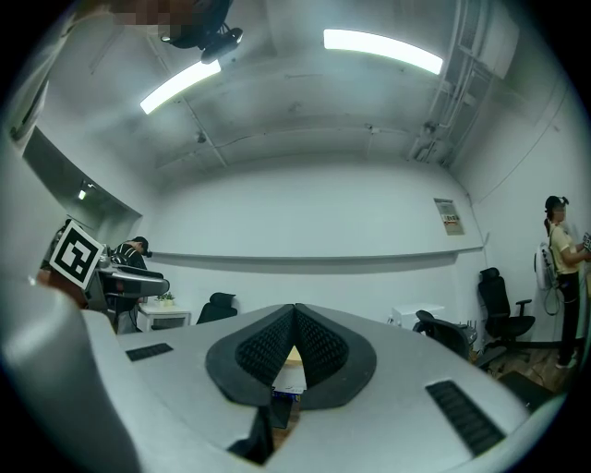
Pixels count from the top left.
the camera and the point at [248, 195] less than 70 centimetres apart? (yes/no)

no

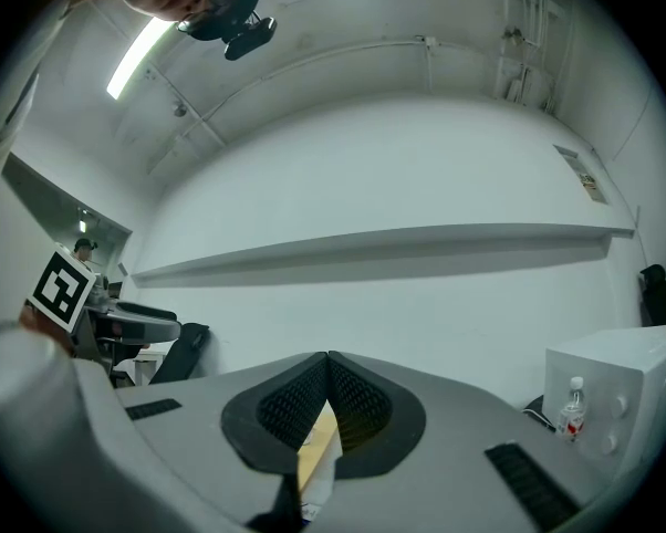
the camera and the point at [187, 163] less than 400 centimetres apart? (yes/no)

yes

